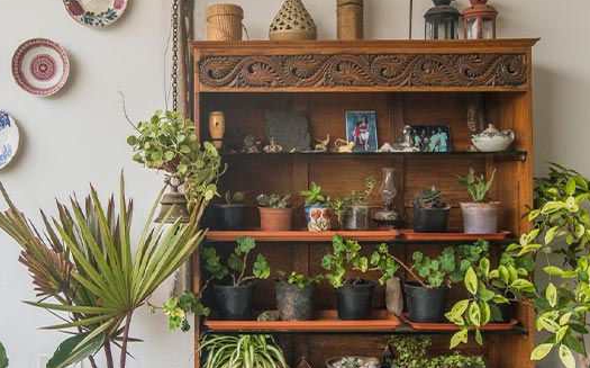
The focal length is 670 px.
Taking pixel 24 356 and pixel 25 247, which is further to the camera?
pixel 24 356

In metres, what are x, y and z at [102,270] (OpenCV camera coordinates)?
(-0.68, 0.31, 2.33)

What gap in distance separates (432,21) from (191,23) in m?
1.01

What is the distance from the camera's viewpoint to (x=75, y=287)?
244cm

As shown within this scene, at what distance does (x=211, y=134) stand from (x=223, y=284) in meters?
0.63

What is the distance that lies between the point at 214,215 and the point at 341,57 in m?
0.80

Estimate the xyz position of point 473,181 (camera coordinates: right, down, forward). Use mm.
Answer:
(726, -8, 2799)

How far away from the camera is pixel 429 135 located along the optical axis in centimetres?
290

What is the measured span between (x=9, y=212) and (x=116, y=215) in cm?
46

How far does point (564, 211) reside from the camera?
2.56m

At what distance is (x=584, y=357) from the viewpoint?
2.61m

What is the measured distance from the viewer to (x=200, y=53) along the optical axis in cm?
258

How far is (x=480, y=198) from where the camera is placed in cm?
272

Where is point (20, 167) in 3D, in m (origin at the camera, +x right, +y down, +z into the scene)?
(-1.20, -0.07, 2.85)

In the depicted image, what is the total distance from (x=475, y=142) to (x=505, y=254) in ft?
1.50

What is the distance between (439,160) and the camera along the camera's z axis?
2958 millimetres

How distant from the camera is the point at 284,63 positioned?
8.49 feet

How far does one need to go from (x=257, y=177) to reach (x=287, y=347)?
742 mm

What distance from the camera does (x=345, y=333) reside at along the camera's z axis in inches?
107

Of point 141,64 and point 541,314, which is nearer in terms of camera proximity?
point 541,314
